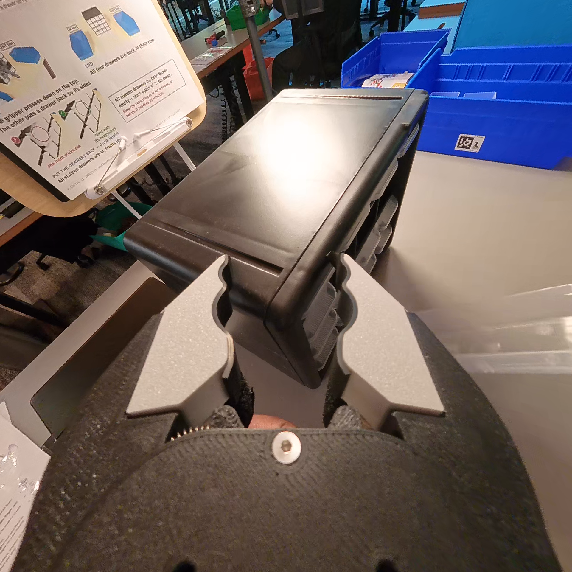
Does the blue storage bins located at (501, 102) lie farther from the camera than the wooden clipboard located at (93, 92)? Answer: Yes
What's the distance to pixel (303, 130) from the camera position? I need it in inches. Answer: 9in, roughly.
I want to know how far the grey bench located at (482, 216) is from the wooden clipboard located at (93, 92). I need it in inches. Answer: Best guess: 24in.
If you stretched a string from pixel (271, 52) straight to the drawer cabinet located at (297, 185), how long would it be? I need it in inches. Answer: My estimate is 174in.
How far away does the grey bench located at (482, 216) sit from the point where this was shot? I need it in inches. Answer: Around 15in.
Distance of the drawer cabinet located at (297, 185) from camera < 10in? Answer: Yes
